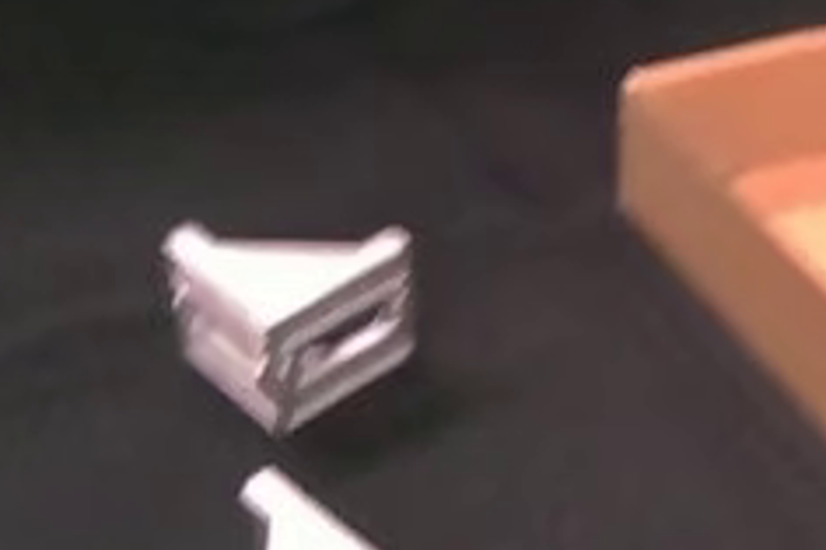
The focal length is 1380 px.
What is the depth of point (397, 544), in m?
0.285
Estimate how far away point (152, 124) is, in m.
0.410
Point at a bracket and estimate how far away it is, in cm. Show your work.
Pixel: (292, 327)
Edges: (180, 329), (414, 329)
Apparent size = 414 - 180 = 234 px
True size ~ 5.4 cm
Depth = focal length * true size / apparent size = 1380 * 5.4 / 234 = 31.8 cm
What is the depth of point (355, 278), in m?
0.304
